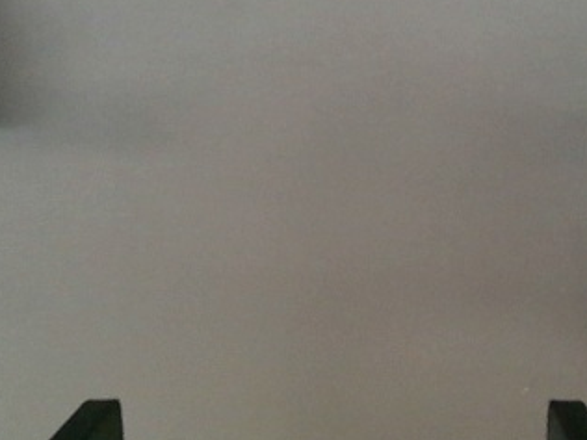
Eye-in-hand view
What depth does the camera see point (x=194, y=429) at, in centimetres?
53.4
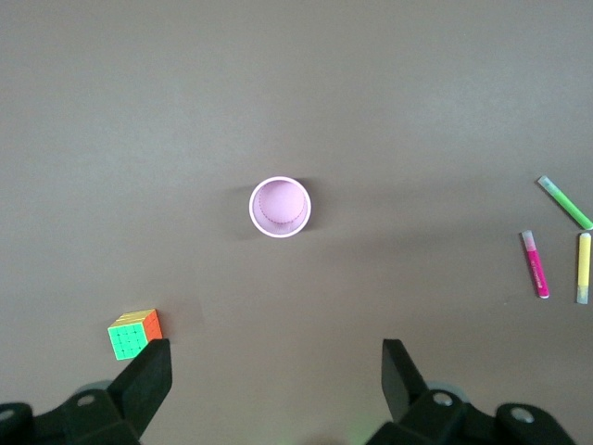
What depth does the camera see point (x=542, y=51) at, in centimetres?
58.9
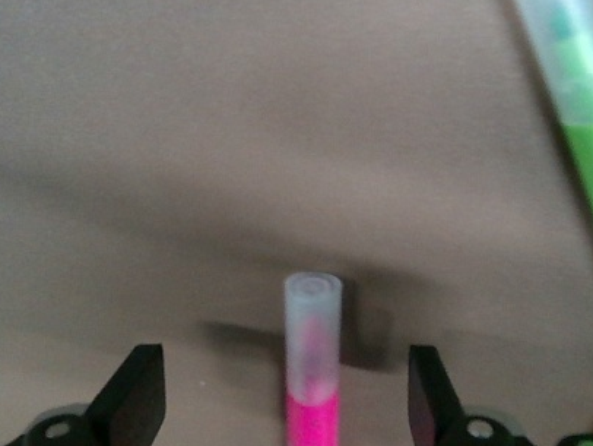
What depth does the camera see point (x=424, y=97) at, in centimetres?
13.5
